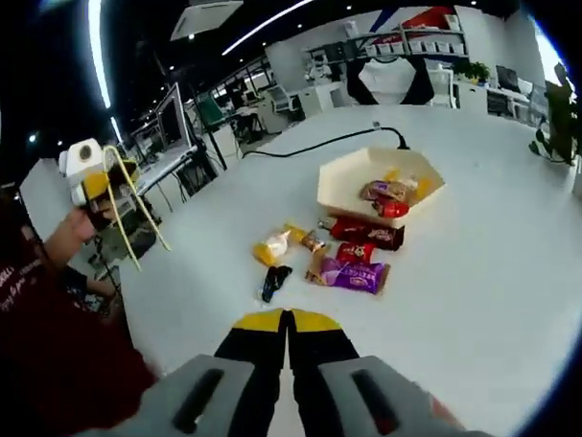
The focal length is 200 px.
depth of point (236, 144)
(in centimetres) Say it as you would aloud.
=> one hundred eighty-eight centimetres
Tell me the distance from the viewpoint to point (232, 141). (in centimetres) Say it as you would aloud.
=> one hundred eighty-three centimetres
Let me check the distance from point (378, 309) to point (232, 141). (in centimetres) Say it as you would aloud.
=> one hundred ninety-seven centimetres
What's the extra depth of point (150, 303) beyond point (378, 309)? (in centimetres) Say it as you would aloud.
=> ten centimetres
How do point (394, 121) and point (386, 251) compare, which is closer to the camera?
=> point (386, 251)
How far away from the viewer does point (302, 57) sit? (in centimetres) Say it as you would aloud.
=> four hundred sixteen centimetres
Not the pixel distance, the real one: how far is point (236, 144) from point (302, 57)? (in centimetres) Say it as you would aloud.
=> four hundred thirty-seven centimetres
